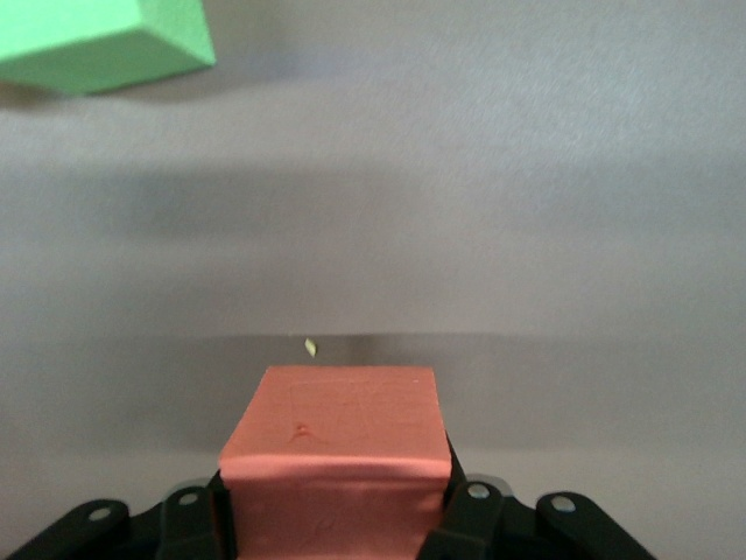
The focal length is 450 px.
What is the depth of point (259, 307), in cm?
21.4
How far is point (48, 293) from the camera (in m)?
0.213
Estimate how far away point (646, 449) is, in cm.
23.6
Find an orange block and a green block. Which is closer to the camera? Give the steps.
Orange block: at (335, 460), depth ≈ 11.7 cm
Green block: at (74, 47), depth ≈ 13.7 cm
Compare the depths: 11.7 < 13.7
Closer to the camera: orange block
